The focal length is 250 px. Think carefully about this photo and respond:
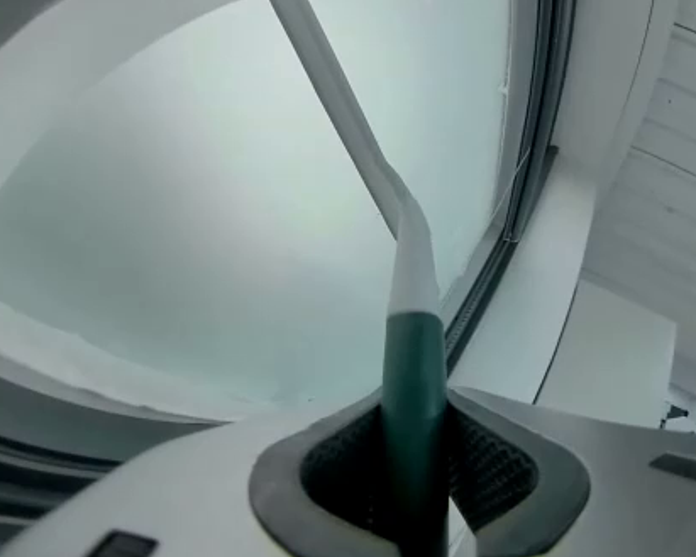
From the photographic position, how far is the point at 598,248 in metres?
1.322

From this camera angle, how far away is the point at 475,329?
68.2 cm

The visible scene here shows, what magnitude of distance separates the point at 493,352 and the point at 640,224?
156.9cm

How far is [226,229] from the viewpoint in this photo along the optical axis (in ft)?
0.620

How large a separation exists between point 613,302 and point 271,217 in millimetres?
989

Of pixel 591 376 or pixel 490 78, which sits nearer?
pixel 490 78

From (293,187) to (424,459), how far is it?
0.209 m

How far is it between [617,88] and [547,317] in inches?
40.21

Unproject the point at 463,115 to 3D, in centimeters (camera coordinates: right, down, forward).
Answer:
(18.1, -27.6, 35.1)

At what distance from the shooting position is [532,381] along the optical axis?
570 mm

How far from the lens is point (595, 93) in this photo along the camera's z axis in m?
0.593

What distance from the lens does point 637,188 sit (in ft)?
2.749

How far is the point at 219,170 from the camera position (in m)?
0.160

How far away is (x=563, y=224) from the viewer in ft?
2.466

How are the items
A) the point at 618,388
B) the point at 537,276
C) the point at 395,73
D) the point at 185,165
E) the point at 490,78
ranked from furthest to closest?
1. the point at 537,276
2. the point at 618,388
3. the point at 490,78
4. the point at 395,73
5. the point at 185,165

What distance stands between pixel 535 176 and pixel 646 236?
1530mm

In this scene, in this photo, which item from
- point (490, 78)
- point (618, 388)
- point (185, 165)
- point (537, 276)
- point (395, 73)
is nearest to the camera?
point (185, 165)

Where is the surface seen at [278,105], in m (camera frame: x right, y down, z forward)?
(-0.056, -0.124, 0.168)

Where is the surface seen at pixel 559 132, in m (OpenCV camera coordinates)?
(0.970, -0.708, 0.837)

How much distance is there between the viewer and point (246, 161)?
0.175 meters

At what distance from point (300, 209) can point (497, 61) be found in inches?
18.63

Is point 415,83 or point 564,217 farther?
point 564,217

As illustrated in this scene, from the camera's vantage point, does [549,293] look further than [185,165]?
Yes
